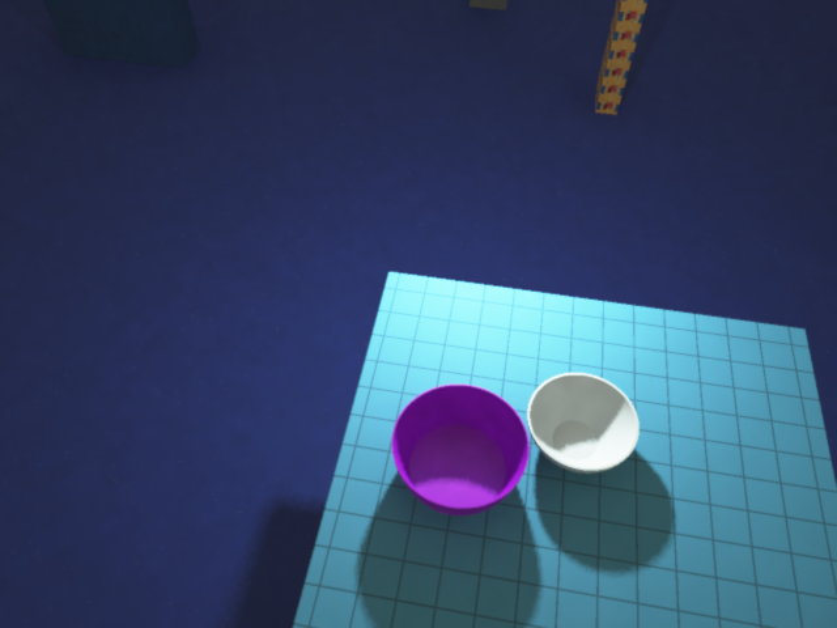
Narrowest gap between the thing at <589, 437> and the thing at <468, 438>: 0.5 inches
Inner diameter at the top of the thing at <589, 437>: 6.1 inches
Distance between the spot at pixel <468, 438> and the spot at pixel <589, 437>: 7.3 inches
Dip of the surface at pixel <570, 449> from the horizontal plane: 1°
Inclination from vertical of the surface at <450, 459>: 90°
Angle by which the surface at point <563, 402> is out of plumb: 41°
